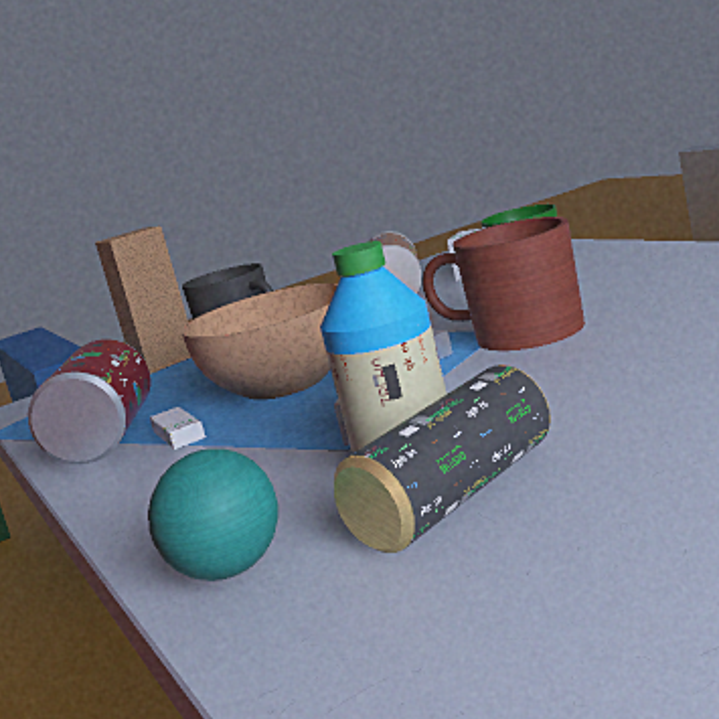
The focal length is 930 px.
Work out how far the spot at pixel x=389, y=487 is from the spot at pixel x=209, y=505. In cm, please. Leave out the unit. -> 8.8
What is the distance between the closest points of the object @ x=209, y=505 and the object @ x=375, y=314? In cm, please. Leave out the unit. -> 7.4
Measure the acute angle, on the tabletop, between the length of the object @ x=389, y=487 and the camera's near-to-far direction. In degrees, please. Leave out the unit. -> 47
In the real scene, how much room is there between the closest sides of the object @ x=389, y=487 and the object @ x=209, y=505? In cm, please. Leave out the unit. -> 3.0
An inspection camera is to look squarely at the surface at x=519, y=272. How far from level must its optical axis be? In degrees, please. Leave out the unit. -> 2
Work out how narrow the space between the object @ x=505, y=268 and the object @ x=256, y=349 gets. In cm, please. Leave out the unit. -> 6.5
